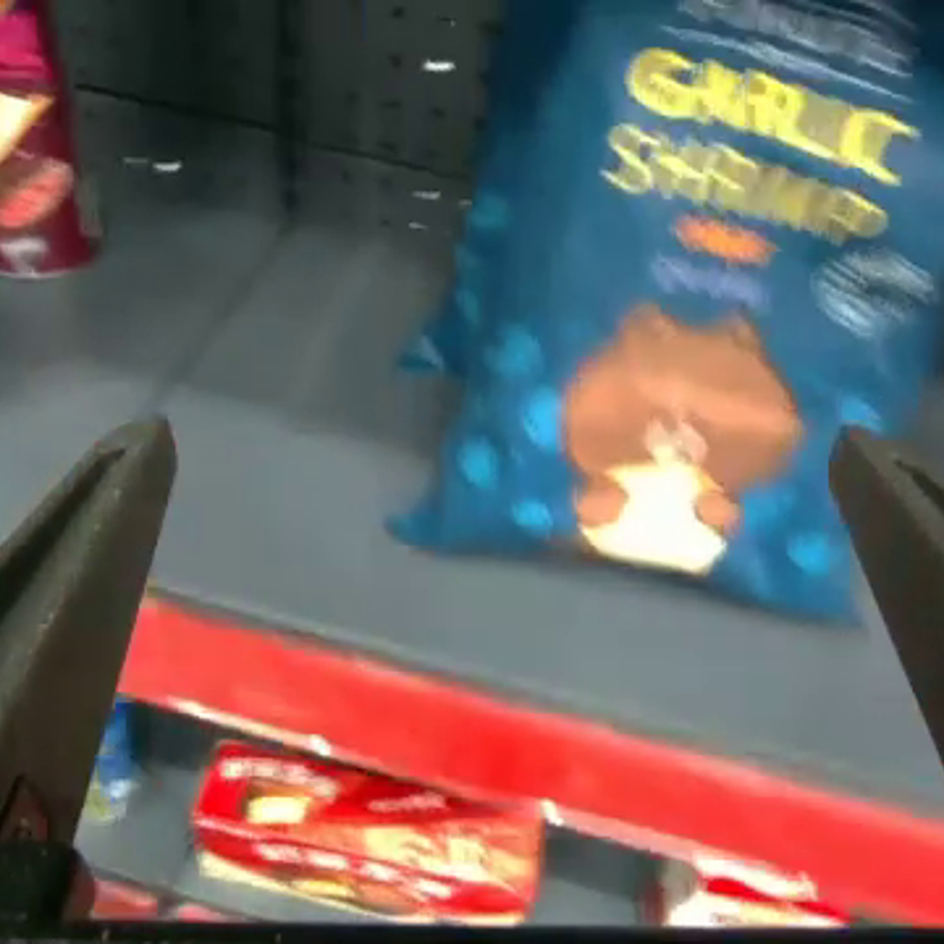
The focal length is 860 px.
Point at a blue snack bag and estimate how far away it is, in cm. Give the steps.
Position in the image: (714, 289)
Opposite edges: (514, 188), (938, 333)
Span in the image = √((938 − 514)² + (333 − 188)²) = 448 px
True span ≈ 16.7 cm
Depth = focal length × true span ÷ span in the image = 860 × 16.7 ÷ 448 = 32.1 cm
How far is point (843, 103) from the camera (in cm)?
32.5
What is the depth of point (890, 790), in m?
0.315
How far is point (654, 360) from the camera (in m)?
0.305
